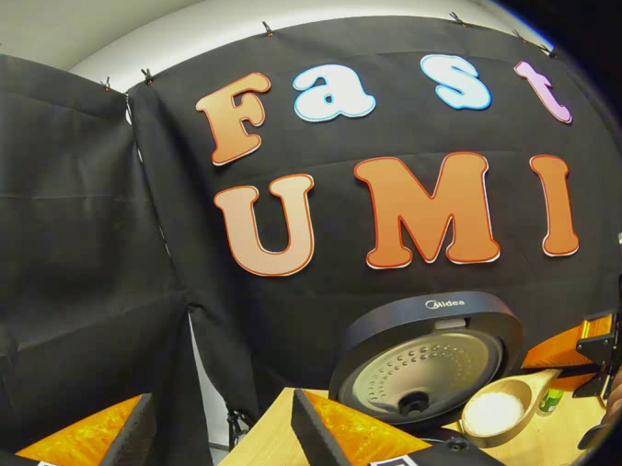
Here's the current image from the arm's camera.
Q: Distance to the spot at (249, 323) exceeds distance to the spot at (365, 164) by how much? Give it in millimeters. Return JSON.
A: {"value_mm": 235}
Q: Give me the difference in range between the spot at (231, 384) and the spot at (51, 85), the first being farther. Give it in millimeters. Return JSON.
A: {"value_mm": 443}
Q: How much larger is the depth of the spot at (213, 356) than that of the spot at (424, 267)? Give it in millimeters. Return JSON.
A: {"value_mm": 254}
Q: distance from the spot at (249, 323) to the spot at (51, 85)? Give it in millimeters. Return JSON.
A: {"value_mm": 1178}
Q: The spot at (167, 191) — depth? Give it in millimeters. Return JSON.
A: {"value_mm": 957}
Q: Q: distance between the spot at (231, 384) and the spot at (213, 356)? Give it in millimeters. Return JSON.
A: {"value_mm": 162}
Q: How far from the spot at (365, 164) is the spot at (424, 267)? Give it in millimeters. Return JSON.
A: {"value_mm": 331}
